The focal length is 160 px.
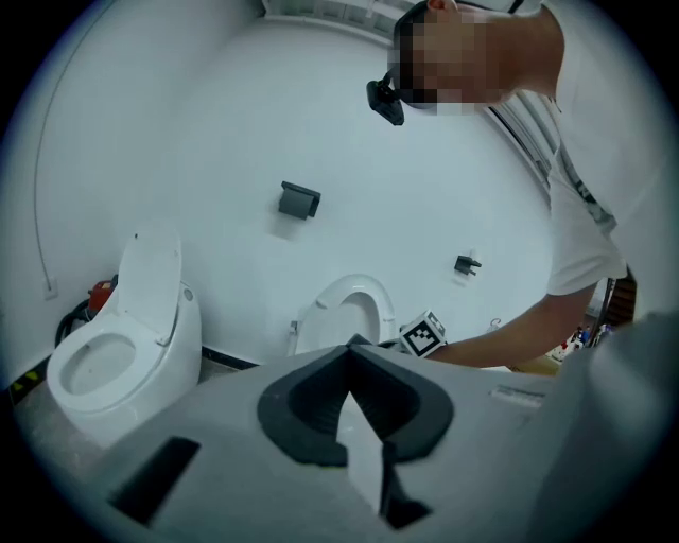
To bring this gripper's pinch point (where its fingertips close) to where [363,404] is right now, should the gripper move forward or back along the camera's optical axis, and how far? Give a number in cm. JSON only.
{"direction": "back", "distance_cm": 2.0}

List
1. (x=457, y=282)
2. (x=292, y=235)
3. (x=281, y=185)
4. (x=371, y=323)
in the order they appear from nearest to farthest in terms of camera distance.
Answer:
1. (x=371, y=323)
2. (x=281, y=185)
3. (x=292, y=235)
4. (x=457, y=282)

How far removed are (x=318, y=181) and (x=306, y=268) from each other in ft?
1.485

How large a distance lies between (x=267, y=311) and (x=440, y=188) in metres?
1.261

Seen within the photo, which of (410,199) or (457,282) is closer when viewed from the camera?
(410,199)

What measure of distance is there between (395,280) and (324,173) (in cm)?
71.2

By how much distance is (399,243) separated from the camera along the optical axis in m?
0.884

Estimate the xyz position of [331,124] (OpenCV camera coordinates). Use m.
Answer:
(-0.063, -0.776, 0.687)

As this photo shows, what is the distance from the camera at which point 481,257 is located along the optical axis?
3.357 ft

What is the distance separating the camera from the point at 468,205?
911 mm

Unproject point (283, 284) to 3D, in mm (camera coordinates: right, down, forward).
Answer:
(-311, 84, 808)

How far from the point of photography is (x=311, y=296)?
0.842 metres

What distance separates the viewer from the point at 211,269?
722 millimetres

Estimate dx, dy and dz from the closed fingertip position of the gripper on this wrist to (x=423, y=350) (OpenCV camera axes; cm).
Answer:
(14.3, 10.0, 15.2)

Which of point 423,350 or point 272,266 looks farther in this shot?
point 272,266

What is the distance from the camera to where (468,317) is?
1107 millimetres

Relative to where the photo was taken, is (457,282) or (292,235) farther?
(457,282)

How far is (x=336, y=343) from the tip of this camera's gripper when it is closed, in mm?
511

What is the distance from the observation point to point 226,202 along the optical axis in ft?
2.232

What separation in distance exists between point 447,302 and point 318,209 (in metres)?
1.067

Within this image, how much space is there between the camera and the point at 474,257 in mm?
1009

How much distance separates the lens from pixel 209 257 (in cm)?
70.9

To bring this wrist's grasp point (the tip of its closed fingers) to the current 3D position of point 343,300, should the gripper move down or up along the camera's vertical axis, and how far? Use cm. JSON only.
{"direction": "down", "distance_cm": 5.7}

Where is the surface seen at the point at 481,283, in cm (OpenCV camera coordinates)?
(113.1, 12.4, 107.4)

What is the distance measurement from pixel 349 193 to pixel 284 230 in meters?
0.383

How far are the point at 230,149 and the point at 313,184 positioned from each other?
0.501m

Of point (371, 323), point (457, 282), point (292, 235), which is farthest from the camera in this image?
point (457, 282)
